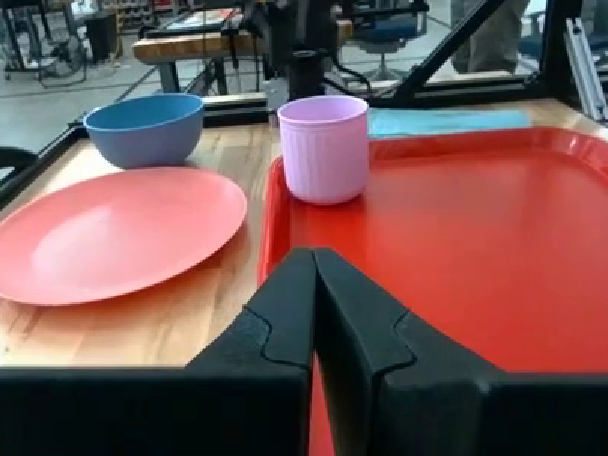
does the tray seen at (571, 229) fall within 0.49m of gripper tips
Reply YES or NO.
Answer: YES.
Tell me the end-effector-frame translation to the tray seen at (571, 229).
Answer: 0.243m to the right, 0.118m down, 0.281m forward.
